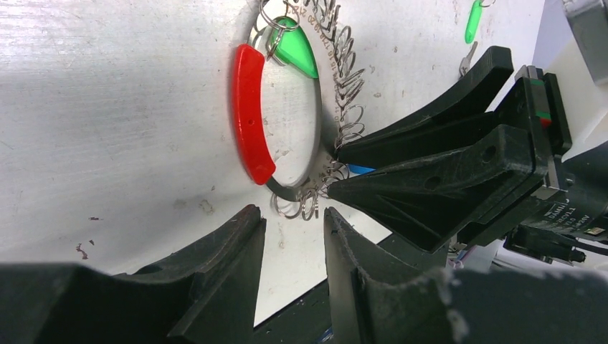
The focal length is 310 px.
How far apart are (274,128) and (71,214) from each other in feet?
0.385

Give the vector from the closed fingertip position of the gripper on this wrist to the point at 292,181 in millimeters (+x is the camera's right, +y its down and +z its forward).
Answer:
(-2, -13, 74)

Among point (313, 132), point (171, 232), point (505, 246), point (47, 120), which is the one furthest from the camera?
point (505, 246)

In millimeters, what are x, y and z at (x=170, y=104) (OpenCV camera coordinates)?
(-65, -35, 153)

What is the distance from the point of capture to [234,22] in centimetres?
16.6

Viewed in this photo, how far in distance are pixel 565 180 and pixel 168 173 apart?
18.3 centimetres

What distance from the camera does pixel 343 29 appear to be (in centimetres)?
22.3

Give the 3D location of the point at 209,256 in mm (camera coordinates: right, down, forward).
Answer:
(-25, 22, 85)

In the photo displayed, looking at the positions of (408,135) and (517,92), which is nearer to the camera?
(517,92)

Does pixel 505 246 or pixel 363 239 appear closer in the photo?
pixel 363 239

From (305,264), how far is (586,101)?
20.3 centimetres

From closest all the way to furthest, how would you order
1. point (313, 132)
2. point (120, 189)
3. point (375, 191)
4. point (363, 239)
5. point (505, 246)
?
point (363, 239) → point (120, 189) → point (375, 191) → point (313, 132) → point (505, 246)

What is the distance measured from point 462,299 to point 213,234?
0.085 metres

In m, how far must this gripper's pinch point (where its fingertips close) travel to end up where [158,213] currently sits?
0.072

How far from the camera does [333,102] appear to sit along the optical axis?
0.233 metres

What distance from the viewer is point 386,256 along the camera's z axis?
3.36 inches

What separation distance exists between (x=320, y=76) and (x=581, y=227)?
0.573 ft

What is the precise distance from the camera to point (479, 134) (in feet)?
0.604

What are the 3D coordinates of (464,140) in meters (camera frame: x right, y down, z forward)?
(0.100, -0.022, 0.189)

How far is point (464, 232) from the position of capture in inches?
7.52

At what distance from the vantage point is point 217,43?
0.532 ft

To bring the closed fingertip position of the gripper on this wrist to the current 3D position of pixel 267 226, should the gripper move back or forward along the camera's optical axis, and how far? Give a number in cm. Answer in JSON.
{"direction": "forward", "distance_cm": 6.8}

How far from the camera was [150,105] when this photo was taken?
0.483 feet

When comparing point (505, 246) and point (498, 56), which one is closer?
point (498, 56)

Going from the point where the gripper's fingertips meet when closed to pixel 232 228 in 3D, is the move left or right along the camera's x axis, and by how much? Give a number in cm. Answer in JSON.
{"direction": "left", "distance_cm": 1.9}

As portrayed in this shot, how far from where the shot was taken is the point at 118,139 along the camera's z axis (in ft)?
0.463

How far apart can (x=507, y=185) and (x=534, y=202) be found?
19 millimetres
